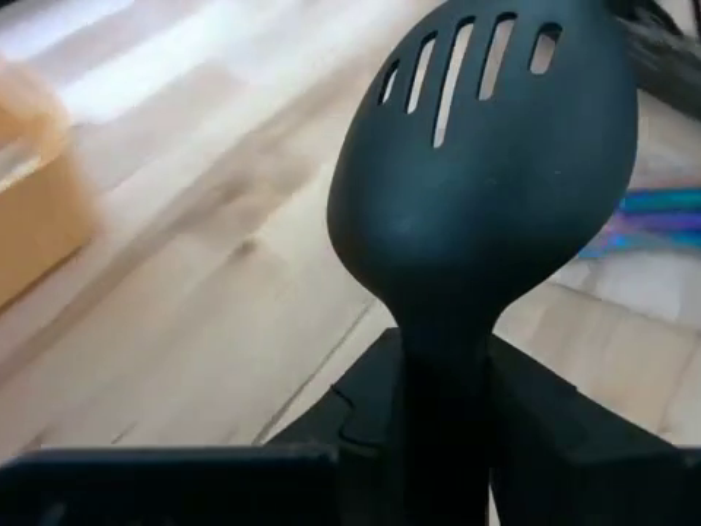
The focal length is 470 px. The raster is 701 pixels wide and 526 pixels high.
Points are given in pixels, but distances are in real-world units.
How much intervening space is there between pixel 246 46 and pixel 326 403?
430mm

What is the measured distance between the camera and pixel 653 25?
39.4 centimetres

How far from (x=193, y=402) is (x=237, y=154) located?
0.188m

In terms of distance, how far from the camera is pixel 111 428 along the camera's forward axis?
0.275 m

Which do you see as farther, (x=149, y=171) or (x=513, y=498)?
(x=149, y=171)

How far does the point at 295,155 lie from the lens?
1.242 ft

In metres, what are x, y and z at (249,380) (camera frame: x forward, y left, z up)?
(0.293, 0.061, -0.071)

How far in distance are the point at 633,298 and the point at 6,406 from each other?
0.391 metres

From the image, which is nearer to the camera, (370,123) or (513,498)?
(513,498)

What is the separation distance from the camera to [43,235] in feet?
0.939

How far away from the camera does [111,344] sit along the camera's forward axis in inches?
11.76

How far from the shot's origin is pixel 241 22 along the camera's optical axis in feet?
1.479

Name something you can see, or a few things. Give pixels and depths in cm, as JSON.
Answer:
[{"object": "black slotted spatula", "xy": [487, 161], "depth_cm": 8.5}]

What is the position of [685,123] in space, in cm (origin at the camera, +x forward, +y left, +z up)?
(39.9, -30.4, 12.7)

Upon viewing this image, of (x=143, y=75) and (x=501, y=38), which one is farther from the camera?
(x=143, y=75)

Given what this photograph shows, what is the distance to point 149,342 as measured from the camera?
30.1 centimetres

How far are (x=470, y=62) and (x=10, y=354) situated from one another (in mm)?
310

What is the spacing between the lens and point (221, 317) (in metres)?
0.311
